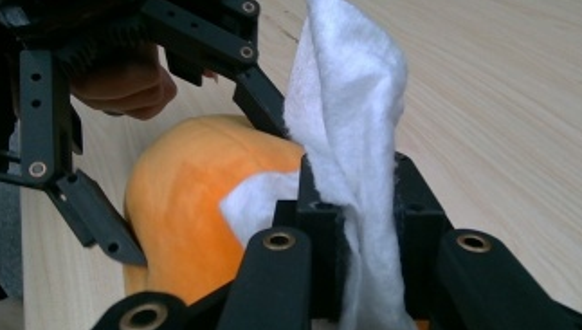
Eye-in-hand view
[INFO] less depth (the white tissue seen at 346,114 vs the spot at pixel 195,199): The white tissue seen at 346,114
[INFO] estimated depth of the spot at pixel 229,141: 120 mm
[INFO] distance camera to the spot at pixel 152,269: 115 mm
[INFO] depth to the spot at pixel 143,125: 332 mm
[INFO] measured distance the spot at pixel 404,132 to the white tissue seen at 346,114: 219 mm
[INFO] nearer to lens (the spot at pixel 278,114 / the spot at pixel 436,312): The spot at pixel 436,312
[INFO] lens-to-spot at pixel 404,132 distance: 289 mm
